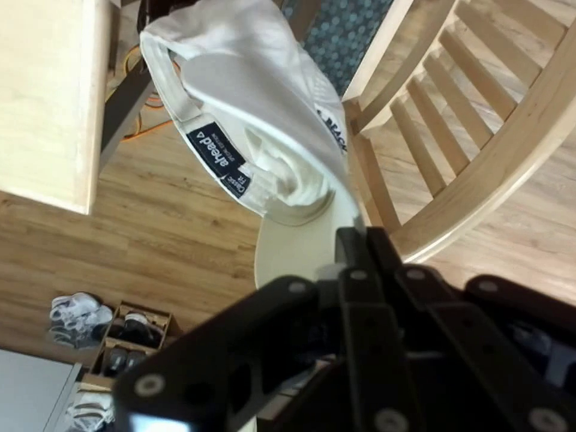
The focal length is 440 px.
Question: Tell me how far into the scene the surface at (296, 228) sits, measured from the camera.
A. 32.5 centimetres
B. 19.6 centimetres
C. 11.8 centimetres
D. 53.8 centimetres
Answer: B.

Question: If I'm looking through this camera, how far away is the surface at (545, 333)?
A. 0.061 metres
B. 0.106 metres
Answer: B.

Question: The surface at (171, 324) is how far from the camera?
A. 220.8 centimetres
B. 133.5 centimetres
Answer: A.

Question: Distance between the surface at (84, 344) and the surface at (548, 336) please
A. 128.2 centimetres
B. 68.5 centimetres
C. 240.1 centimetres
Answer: C.

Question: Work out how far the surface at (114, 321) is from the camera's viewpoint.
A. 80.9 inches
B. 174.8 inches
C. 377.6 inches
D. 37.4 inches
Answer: A.

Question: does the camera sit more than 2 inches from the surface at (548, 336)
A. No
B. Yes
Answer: B.

